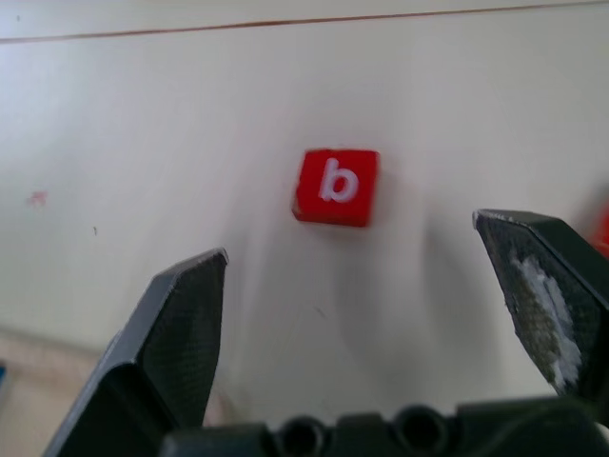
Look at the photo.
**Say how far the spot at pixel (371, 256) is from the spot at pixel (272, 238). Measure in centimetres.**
The distance of the spot at pixel (371, 256) from the spot at pixel (272, 238) is about 3.9 cm.

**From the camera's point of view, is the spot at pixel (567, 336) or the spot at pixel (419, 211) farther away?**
Comparing the spot at pixel (419, 211) with the spot at pixel (567, 336), the object at greater depth is the spot at pixel (419, 211).

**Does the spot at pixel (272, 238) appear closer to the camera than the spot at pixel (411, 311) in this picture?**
No.

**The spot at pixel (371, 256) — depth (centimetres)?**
From the lens, the spot at pixel (371, 256) is about 13.7 cm away.

